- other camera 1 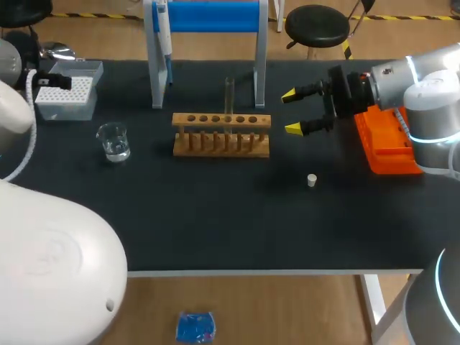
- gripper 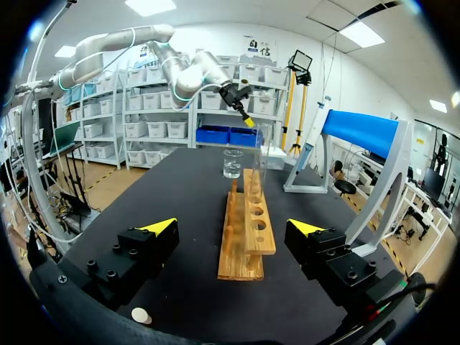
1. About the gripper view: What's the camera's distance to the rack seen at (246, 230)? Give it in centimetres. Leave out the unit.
17.9
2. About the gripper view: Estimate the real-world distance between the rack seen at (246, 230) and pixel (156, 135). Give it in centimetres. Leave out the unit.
217.1
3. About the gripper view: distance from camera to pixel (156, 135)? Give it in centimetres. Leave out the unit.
195.4
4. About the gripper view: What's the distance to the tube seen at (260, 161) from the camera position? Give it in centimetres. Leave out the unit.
21.6
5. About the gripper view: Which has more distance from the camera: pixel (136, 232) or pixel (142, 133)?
pixel (142, 133)
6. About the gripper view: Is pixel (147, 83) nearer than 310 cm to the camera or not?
yes
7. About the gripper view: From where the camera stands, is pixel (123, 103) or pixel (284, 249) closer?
pixel (284, 249)
